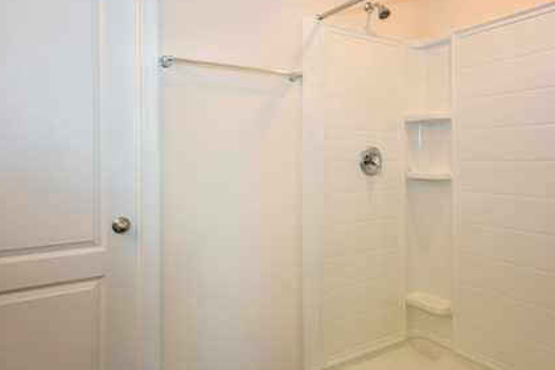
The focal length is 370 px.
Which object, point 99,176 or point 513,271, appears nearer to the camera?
point 99,176

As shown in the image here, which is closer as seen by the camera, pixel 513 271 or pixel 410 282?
pixel 513 271

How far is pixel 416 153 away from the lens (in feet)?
7.20

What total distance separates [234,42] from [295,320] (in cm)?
135

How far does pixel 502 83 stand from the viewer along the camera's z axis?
178 centimetres

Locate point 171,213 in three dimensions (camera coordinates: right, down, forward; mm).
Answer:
(-435, 115, 1531)

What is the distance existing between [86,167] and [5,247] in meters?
0.37

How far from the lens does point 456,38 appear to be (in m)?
1.97

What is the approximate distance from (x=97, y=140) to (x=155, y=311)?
698 millimetres

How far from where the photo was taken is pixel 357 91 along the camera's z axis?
6.47 feet

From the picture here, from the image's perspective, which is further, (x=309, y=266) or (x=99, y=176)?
(x=309, y=266)

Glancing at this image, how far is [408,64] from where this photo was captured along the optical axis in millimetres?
2172

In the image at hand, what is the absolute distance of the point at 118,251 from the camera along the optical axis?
1466 millimetres

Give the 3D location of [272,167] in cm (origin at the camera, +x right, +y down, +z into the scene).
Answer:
(-2, -9, 176)

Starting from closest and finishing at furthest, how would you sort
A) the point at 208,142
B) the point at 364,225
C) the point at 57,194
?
the point at 57,194 → the point at 208,142 → the point at 364,225

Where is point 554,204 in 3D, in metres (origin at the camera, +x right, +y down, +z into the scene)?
(1.21, 0.08, 1.62)

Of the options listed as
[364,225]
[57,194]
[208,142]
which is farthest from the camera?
[364,225]

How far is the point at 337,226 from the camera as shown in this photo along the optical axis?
194 cm

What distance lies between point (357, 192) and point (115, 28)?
1.35 metres

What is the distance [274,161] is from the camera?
176 centimetres

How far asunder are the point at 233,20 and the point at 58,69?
2.37 feet

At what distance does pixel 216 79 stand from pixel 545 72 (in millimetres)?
1453

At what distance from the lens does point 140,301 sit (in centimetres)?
147
